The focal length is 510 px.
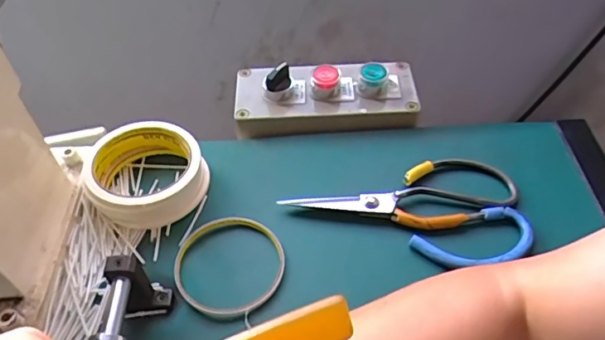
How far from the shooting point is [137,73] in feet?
4.439

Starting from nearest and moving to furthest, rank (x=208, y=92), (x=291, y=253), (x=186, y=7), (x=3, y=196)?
(x=3, y=196) < (x=291, y=253) < (x=186, y=7) < (x=208, y=92)

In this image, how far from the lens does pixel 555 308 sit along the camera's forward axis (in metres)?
0.251

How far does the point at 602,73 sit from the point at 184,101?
1.029 m

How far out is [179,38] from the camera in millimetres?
1181

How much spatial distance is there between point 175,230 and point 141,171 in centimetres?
7.7

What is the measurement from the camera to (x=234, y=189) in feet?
1.472

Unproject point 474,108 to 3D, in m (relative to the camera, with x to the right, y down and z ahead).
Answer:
(0.437, -0.157, 1.286)

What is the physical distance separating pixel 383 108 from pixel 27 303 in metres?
0.334

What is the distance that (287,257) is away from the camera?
392 millimetres

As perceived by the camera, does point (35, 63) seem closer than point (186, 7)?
No

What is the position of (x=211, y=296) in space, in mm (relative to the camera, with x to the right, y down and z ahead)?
(-65, 91, 364)

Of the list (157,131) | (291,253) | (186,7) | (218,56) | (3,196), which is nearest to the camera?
(3,196)

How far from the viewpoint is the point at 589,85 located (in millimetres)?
1149

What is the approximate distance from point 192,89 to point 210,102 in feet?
0.209

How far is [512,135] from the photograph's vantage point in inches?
18.42

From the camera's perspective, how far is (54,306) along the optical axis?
0.359m

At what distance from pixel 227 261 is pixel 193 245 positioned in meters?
0.033

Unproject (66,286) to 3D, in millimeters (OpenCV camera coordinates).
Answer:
(-173, 85, 371)

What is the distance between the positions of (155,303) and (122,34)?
1042 millimetres

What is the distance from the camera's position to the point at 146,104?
57.59 inches

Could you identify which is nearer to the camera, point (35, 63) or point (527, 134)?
point (527, 134)
